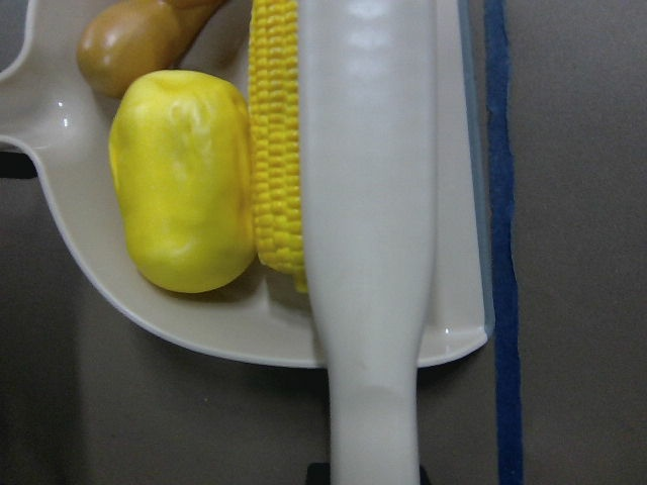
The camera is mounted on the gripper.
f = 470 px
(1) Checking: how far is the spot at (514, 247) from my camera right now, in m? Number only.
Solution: 0.193
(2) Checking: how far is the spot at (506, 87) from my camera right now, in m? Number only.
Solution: 0.192
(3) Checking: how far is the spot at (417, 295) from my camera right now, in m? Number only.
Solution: 0.125
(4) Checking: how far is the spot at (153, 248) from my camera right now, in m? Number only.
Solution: 0.185
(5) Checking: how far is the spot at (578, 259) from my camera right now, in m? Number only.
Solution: 0.185
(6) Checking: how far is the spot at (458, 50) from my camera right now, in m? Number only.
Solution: 0.196
